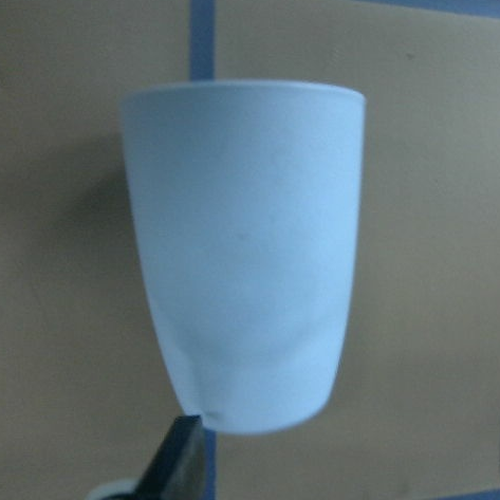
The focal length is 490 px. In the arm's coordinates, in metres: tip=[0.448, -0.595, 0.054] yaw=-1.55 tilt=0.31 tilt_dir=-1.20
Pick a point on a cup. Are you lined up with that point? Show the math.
Cup: at (243, 167)
Going straight down, the gripper lands at: (330, 405)
Error right in the picture ~ -0.034 m
Error up in the picture ~ 0.081 m
Picture right, in the arm's axes = (cos(yaw), sin(yaw)) = (cos(-1.55), sin(-1.55)) = (0.021, -1.000)
Picture up, in the arm's axes = (-sin(yaw), cos(yaw)) = (1.000, 0.021)
Move = error right * picture right + error up * picture up = -0.034 * (0.021, -1.000) + 0.081 * (1.000, 0.021) = (0.080, 0.036) m
New position = tip + move = (0.448, -0.595) + (0.080, 0.036) = (0.528, -0.559) m
Length of the move = sqrt(0.080**2 + 0.036**2) = 0.088 m
Lined up (within 0.02 m)? 0.088 >= 0.02, so no
